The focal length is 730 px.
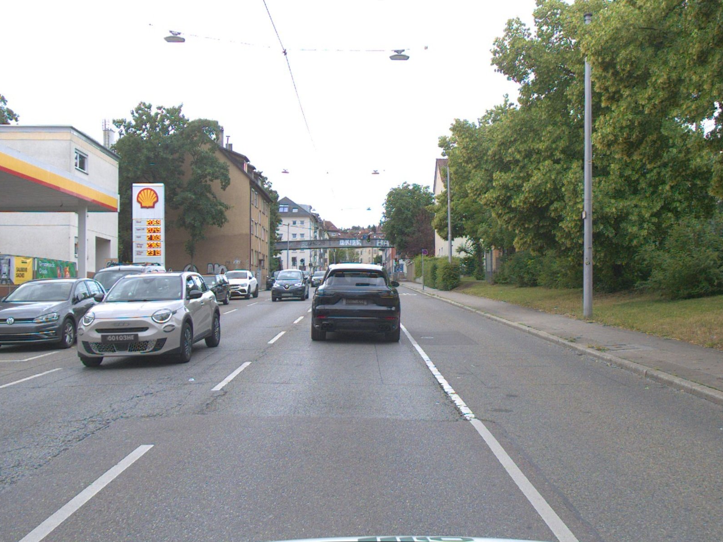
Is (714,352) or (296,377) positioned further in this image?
(714,352)

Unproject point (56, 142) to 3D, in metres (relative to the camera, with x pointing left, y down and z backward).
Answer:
(19.01, -7.67, -45.92)

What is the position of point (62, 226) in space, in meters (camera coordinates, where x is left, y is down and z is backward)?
(18.61, -2.64, -45.78)

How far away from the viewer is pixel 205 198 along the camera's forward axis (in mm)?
65944

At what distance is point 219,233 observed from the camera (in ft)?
228

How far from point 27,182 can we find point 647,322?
24.2 meters

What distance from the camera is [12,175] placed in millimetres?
26107

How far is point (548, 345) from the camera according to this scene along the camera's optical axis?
15483mm

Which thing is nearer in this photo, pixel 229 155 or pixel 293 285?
pixel 293 285

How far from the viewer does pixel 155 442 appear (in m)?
6.60

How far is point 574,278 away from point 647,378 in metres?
20.6

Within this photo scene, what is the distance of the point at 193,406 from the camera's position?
328 inches

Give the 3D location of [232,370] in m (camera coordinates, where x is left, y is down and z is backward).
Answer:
(2.04, 1.50, -11.60)

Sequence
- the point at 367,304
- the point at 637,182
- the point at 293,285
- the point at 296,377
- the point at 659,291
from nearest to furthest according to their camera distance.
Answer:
the point at 296,377, the point at 367,304, the point at 659,291, the point at 637,182, the point at 293,285

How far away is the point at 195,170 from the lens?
209ft

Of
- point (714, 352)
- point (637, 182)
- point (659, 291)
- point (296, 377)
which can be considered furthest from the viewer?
point (637, 182)

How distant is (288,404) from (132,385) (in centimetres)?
293

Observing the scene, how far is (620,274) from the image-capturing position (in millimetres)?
26876

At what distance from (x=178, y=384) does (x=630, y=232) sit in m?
17.1

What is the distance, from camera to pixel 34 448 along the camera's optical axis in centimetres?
656

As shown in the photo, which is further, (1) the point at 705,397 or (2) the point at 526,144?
(2) the point at 526,144

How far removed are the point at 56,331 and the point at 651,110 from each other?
1289 cm

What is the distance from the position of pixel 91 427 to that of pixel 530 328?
13.2m
